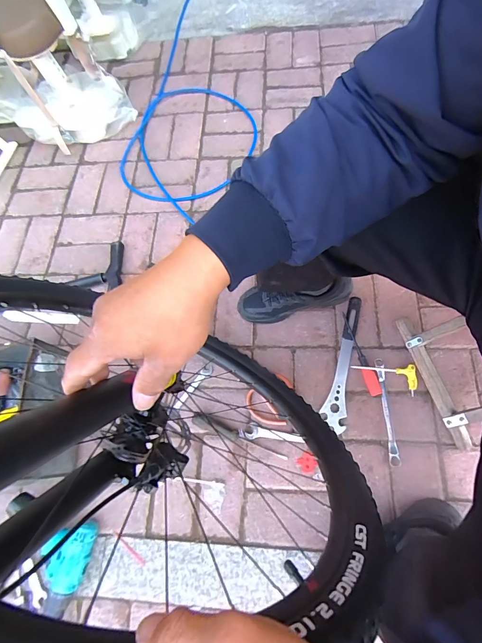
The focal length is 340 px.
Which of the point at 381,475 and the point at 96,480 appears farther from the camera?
the point at 381,475

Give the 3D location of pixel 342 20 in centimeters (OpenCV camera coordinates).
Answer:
(36.9, -109.0, 108.8)

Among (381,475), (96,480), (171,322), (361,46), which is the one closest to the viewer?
(171,322)

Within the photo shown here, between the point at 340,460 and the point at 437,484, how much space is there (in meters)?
0.286

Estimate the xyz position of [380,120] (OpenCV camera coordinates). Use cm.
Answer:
(11.3, -16.3, 24.9)

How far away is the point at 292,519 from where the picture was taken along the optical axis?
718 millimetres

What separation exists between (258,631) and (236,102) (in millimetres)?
1261

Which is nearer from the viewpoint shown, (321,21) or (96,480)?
(96,480)

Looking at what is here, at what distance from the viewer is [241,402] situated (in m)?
0.803

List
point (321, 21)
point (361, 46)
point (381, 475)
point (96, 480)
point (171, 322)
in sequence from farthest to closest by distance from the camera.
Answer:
1. point (321, 21)
2. point (361, 46)
3. point (381, 475)
4. point (96, 480)
5. point (171, 322)

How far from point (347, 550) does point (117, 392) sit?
0.287 metres

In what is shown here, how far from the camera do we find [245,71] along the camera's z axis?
111.5cm

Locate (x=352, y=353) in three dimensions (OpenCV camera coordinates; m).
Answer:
(0.262, 0.071, 0.773)

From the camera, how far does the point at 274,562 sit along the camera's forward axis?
0.693m

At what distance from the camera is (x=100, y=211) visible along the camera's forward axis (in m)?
1.013

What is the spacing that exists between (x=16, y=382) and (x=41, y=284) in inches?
15.32

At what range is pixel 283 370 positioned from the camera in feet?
2.633

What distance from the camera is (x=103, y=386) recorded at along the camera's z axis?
0.332 m

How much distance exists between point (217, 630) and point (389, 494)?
2.012ft

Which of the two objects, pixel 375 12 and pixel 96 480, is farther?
pixel 375 12

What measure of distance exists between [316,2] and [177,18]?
1.785 ft

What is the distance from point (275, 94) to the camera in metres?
1.058

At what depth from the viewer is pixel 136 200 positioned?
3.299ft
